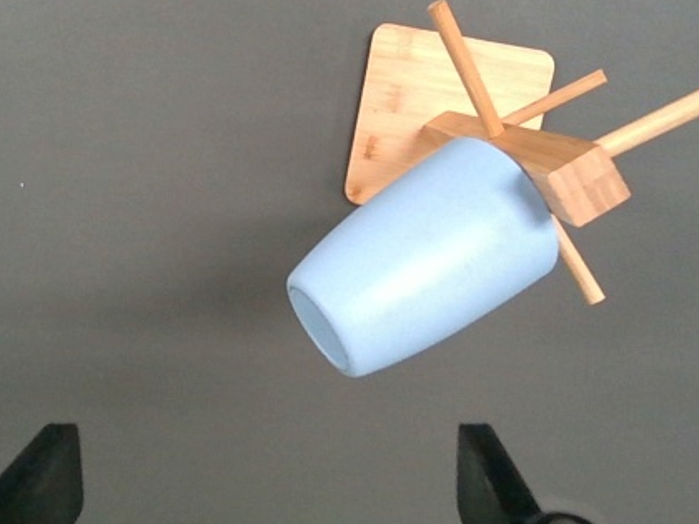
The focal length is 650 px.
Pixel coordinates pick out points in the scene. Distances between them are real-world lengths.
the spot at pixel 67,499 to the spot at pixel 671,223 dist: 601 millimetres
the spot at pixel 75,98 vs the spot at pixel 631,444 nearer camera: the spot at pixel 75,98
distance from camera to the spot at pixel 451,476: 670 millimetres
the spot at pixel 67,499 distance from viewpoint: 143 millimetres
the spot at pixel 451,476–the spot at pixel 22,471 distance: 595 millimetres
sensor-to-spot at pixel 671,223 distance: 616 millimetres
